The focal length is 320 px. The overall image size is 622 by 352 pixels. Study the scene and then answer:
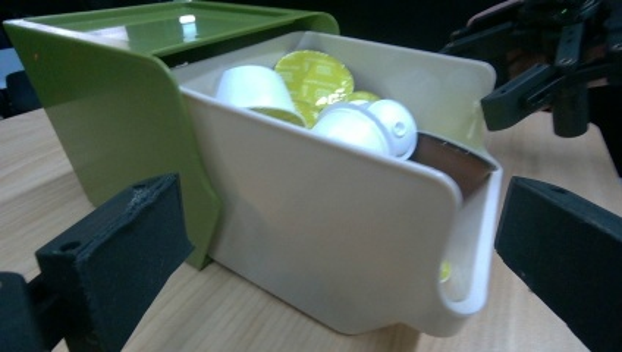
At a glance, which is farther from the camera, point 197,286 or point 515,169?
point 515,169

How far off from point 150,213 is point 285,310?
127 mm

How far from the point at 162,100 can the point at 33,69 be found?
4.52 inches

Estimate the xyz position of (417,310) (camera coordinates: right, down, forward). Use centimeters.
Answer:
(4.2, 5.2, 12.4)

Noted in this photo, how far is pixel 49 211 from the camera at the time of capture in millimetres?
237

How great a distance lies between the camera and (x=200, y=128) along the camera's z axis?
132 millimetres

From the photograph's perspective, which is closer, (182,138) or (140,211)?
(140,211)

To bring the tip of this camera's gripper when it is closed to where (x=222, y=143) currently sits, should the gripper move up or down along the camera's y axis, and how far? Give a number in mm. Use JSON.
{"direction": "up", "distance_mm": 21}

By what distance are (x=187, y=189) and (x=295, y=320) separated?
3.55 inches

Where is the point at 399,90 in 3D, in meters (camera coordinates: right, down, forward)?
(0.059, -0.057, 0.210)

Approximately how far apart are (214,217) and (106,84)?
7.9 centimetres

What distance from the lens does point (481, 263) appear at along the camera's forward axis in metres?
0.136

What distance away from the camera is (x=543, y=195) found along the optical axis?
0.225 feet

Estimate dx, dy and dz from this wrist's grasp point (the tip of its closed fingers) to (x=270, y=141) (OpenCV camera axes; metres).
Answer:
(-0.024, -0.020, 0.004)

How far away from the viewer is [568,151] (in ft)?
1.080

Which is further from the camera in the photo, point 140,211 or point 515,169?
point 515,169

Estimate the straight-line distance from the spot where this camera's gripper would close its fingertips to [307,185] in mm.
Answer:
13

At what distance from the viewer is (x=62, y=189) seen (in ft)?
0.850

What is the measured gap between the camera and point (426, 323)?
4.94 inches

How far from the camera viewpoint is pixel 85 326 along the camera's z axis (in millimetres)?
57

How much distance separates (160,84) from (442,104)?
0.535 ft

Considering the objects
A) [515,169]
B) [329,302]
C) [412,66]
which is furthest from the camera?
[515,169]

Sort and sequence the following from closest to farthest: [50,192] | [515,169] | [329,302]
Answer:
[329,302], [50,192], [515,169]

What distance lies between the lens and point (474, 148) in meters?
0.204

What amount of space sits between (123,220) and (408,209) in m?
0.078

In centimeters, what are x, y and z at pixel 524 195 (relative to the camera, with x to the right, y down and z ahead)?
(4.9, 0.4, 7.3)

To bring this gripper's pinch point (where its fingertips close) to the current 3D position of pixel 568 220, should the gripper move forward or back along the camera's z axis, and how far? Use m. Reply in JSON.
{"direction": "back", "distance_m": 0.050}
